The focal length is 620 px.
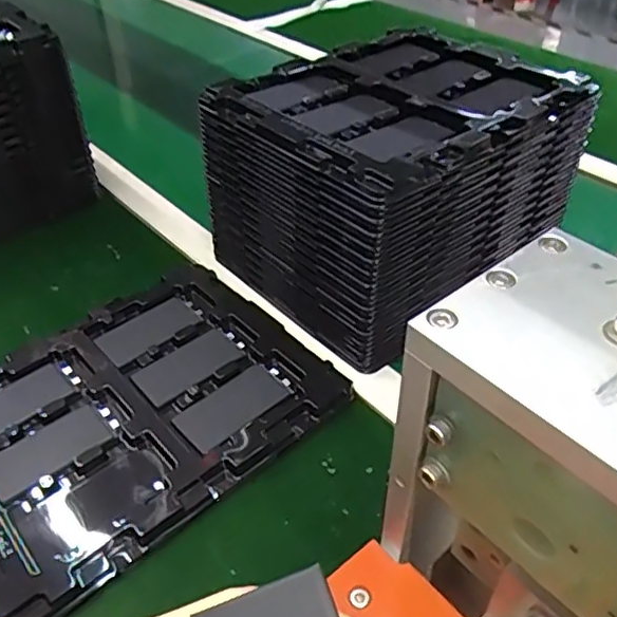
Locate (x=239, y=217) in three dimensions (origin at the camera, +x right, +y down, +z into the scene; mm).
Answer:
(-61, -81, 552)

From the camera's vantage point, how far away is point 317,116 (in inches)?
18.96

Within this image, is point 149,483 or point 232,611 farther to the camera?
point 149,483

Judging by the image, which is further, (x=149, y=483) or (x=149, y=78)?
(x=149, y=78)

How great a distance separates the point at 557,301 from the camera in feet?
0.657

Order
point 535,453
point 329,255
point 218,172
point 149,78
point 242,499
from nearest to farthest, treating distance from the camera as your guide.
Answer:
point 535,453
point 242,499
point 329,255
point 218,172
point 149,78

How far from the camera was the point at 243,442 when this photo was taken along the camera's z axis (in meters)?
0.443

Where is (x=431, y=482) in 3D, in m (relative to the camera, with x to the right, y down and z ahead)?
(0.044, 0.062, 0.221)

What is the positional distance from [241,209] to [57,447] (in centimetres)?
24.3

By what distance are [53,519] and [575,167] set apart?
516mm

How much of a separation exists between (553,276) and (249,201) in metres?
0.353

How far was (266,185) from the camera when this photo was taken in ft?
1.621

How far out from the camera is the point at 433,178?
422 mm

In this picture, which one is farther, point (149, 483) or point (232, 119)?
point (232, 119)

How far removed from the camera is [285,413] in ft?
1.507

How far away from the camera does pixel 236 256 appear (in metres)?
0.579

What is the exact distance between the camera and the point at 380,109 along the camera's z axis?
1.599 feet

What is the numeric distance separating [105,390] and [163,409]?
5.2 cm

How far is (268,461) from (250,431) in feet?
0.082

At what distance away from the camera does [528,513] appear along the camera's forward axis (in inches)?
7.72

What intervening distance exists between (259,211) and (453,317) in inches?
13.66

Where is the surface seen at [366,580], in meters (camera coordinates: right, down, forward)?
(0.025, 0.118, 0.269)

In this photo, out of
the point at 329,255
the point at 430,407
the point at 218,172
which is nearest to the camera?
the point at 430,407
